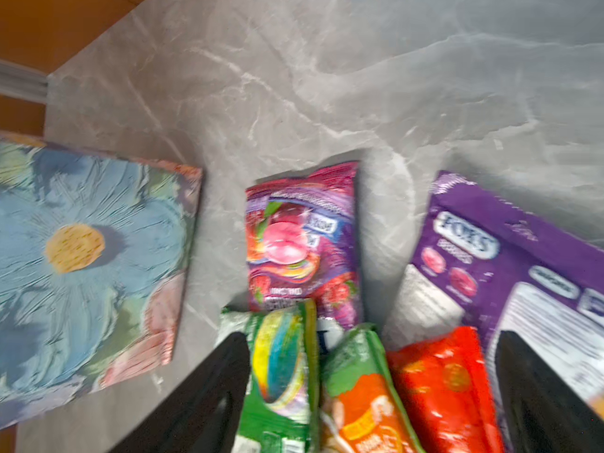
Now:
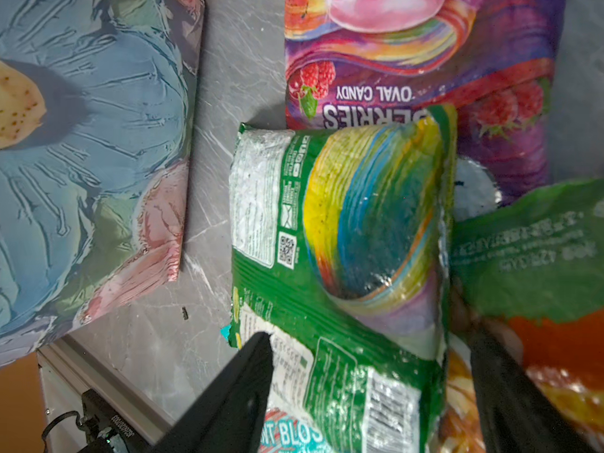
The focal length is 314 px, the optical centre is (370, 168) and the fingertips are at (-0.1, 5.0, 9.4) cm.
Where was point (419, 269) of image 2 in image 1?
[299, 378]
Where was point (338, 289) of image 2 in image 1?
[268, 398]
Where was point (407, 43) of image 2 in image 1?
[296, 269]
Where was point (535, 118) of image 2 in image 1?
[346, 299]
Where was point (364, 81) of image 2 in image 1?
[281, 285]
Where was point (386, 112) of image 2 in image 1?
[292, 300]
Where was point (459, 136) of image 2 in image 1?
[319, 310]
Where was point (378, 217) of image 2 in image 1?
[283, 357]
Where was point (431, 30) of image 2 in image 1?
[304, 263]
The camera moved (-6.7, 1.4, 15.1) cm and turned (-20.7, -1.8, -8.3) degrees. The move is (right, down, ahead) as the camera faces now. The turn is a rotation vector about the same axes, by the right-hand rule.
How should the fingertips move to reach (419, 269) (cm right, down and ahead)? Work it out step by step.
Same point in image 1: (299, 378)
Lens distortion: small
Without the rotation = (299, 378) rotated by (20.7, 1.8, 8.3) degrees = (301, 231)
Shift in x = 301 - 419 = -118 px
Pixels from centre = 301 - 370 = -69 px
Depth = (focal length × move right - pixels from centre × move ahead) / shift = (314 × (-6.7) - (-69) × 15.1) / (-118) = (-2103.8 - (-1041.9)) / (-118) = -1061.9 / (-118) = 9.0 cm
Right of the camera ≈ 1.4 cm
Down from the camera ≈ 2.7 cm
From the fingertips = (right, down, depth) - fingertips = (1.4, 2.7, 9.0) - (-0.1, 5.0, 9.4) = (1.5, -2.3, -0.4) cm
If I closed now, would that point be between the fingertips? no
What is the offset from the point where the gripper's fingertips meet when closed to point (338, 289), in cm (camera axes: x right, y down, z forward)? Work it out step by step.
Same point in image 1: (268, 398)
Lens distortion: small
Without the rotation = (268, 398) rotated by (20.7, 1.8, 8.3) degrees = (274, 242)
Shift in x = 274 - 338 = -64 px
Pixels from centre = 274 - 370 = -96 px
Depth = (focal length × move right - pixels from centre × move ahead) / shift = (314 × (-6.7) - (-96) × 15.1) / (-64) = (-2103.8 - (-1449.6)) / (-64) = -654.2 / (-64) = 10.2 cm
Right of the camera ≈ -1.0 cm
Down from the camera ≈ 3.7 cm
From the fingertips = (right, down, depth) - fingertips = (-1.0, 3.7, 10.2) - (-0.1, 5.0, 9.4) = (-0.9, -1.3, 0.8) cm
If I closed now, would that point be between the fingertips? maybe
